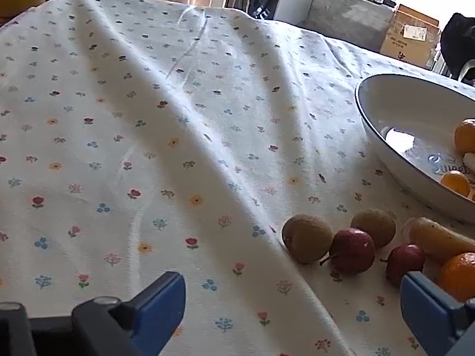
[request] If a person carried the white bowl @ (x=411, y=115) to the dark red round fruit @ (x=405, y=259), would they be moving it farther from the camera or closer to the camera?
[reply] closer
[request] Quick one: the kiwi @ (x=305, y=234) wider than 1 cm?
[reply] yes
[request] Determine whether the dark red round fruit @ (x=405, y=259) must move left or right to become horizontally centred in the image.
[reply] left
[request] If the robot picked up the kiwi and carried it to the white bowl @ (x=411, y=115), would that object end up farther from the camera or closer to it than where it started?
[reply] farther
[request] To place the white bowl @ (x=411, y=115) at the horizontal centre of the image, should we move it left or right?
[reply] left
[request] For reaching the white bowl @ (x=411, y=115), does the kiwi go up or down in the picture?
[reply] up
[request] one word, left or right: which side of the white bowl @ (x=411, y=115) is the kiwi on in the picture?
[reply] left
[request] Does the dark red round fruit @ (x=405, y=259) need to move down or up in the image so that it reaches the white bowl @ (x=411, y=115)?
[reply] up
